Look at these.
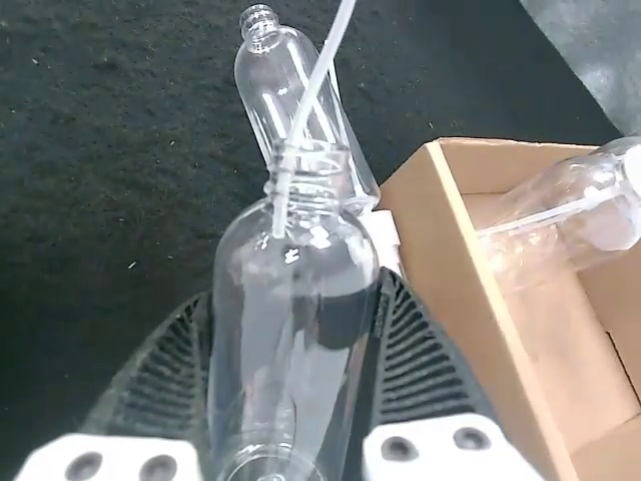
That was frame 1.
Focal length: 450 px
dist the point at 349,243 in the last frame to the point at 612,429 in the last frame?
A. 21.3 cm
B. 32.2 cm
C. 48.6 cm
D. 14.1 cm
A.

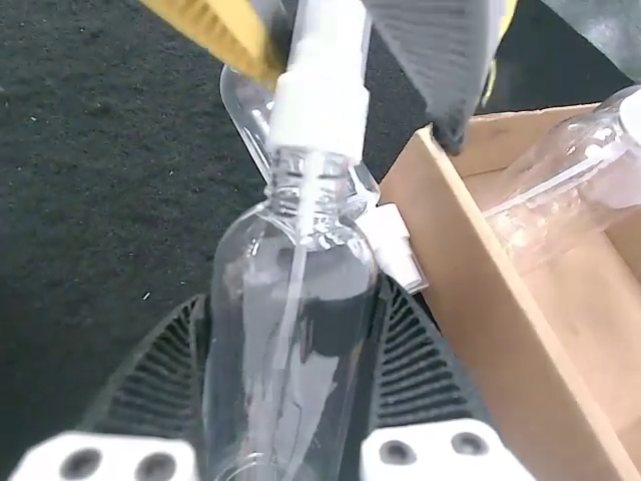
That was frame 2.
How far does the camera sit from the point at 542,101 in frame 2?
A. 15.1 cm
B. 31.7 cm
B.

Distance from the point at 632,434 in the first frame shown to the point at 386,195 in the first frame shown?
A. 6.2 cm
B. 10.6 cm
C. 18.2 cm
C.

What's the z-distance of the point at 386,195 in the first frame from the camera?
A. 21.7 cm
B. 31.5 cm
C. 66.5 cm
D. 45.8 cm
A.

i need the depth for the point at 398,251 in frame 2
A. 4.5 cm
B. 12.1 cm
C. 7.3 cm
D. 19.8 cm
D.

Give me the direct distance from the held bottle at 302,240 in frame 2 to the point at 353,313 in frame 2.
2.4 cm

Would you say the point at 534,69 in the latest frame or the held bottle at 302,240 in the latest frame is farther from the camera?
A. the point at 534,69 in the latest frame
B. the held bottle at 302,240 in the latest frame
A.

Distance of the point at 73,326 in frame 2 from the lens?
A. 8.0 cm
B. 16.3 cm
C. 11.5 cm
B.

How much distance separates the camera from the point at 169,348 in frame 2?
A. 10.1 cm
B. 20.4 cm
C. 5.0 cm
A.

